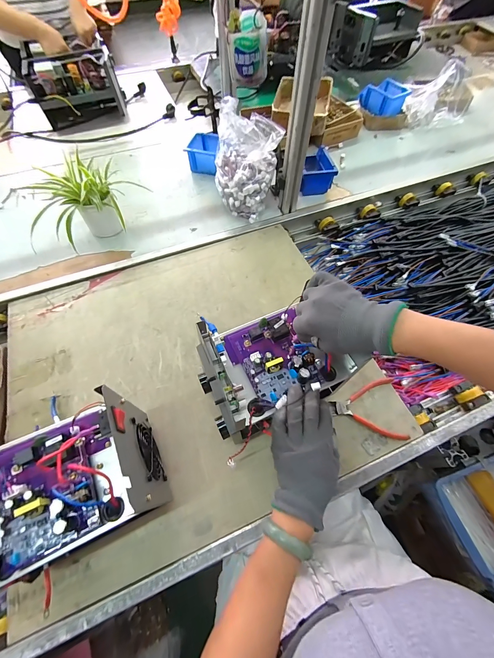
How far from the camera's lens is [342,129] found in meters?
0.914

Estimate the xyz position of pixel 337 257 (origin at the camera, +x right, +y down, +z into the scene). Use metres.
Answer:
(0.252, -0.198, 0.762)

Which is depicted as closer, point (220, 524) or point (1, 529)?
point (1, 529)

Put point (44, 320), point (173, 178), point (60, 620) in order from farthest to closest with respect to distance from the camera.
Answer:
point (173, 178) → point (44, 320) → point (60, 620)

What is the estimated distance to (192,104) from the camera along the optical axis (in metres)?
0.896

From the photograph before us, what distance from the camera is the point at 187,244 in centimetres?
72.5

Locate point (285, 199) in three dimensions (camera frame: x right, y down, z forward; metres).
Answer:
(0.103, -0.351, 0.742)

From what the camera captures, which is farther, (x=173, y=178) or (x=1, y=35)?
(x=1, y=35)

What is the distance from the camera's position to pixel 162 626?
2.999 ft

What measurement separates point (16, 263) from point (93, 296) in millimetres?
219

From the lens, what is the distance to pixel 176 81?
49.83 inches

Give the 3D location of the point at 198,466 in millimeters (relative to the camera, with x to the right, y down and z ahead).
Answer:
(-83, 238, 474)

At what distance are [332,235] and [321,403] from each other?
0.588m

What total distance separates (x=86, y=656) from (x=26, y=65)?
5.526ft

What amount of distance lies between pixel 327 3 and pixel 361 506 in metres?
0.873

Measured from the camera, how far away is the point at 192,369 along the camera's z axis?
0.556 meters

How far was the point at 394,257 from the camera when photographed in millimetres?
742

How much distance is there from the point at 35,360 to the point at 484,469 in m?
0.887

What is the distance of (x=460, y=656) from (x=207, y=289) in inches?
24.24

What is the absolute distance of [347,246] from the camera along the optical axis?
769mm

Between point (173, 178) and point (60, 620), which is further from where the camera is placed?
point (173, 178)

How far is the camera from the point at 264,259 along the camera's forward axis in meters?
0.689

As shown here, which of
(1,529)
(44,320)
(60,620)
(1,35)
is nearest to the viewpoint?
(1,529)
